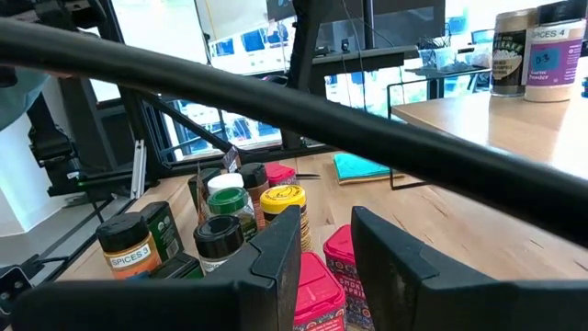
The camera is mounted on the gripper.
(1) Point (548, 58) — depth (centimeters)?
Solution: Roughly 34.3 centimeters
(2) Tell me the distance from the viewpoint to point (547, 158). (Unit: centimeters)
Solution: Roughly 22.0 centimeters
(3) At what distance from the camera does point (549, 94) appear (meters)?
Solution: Roughly 0.354 meters
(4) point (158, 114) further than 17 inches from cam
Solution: Yes
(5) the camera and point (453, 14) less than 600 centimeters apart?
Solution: Yes
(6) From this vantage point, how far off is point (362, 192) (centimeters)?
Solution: Roughly 52.9 centimeters
